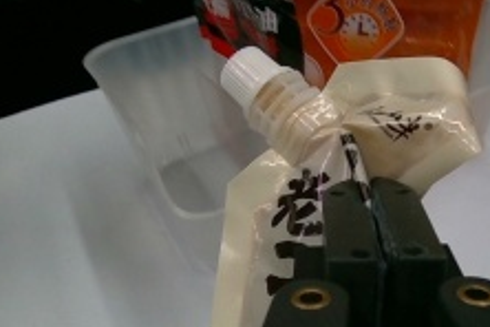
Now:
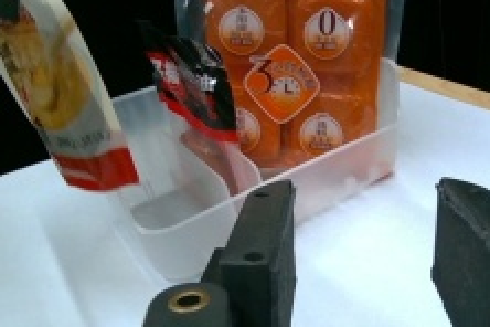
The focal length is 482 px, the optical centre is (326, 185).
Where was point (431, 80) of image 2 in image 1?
out of view
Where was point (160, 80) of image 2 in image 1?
[203, 11]
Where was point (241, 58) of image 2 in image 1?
out of view
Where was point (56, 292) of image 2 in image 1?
[77, 269]
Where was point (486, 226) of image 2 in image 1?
on the gripper
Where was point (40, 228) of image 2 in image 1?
[61, 183]
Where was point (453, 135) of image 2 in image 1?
out of view
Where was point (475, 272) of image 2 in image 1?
on the gripper
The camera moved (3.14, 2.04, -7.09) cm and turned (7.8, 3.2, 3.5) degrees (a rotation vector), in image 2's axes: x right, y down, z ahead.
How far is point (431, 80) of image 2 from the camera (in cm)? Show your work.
Same point in image 1: out of view, so can't triangulate
Estimated depth ≈ 63.9 cm
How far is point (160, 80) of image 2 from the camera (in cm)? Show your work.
Same point in image 1: (203, 11)
Lens distortion: small
Corrected for the turn = (203, 11) rotated by (-7.8, -3.2, -3.5) degrees = (171, 88)
Parallax in x = 171 − 160 = 11 px
Pixels from centre = 171 − 326 = -155 px
Depth = (focal length × move right − pixels from centre × move ahead) / parallax = (482 × 3.14 − (-155) × (-7.09)) / 11 = (1513.48 − 1098.95) / 11 = 414.53 / 11 = 37.7 cm
